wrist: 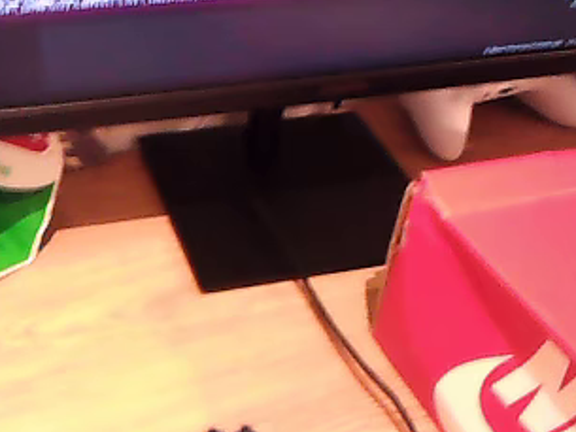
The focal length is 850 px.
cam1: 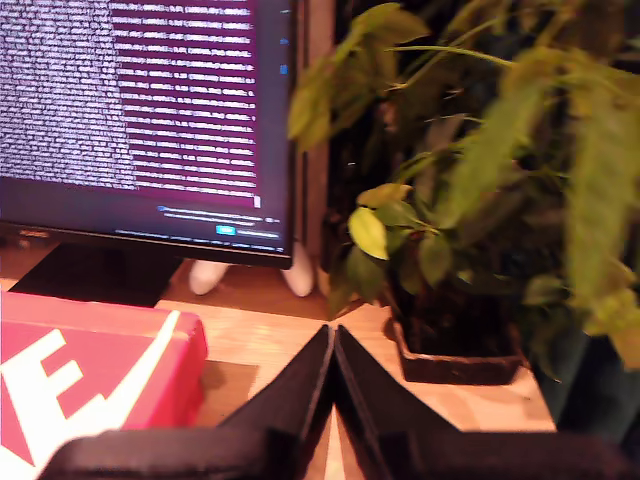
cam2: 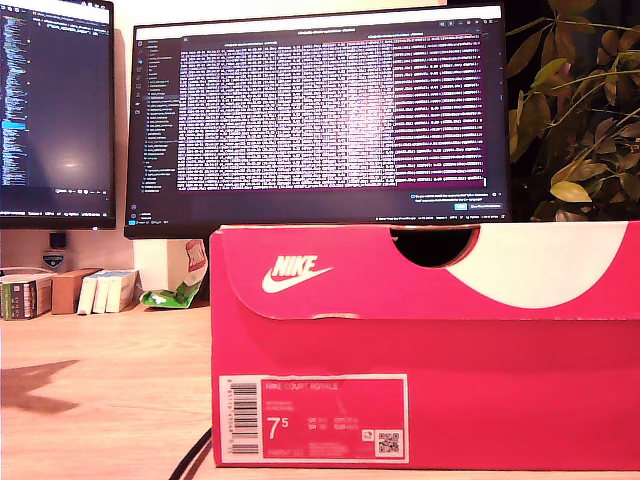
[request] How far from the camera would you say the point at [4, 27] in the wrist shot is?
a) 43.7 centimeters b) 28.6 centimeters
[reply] a)
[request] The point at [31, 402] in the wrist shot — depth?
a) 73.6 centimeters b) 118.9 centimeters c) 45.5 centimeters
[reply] c)
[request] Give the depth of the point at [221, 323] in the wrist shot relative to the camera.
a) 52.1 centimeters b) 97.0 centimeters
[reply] a)
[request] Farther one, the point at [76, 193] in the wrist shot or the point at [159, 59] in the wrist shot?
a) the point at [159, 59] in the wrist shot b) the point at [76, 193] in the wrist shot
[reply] b)
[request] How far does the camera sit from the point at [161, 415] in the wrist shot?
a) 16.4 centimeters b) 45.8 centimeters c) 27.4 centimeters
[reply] b)
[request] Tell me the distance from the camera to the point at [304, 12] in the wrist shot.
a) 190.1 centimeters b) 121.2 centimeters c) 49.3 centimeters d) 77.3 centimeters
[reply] c)
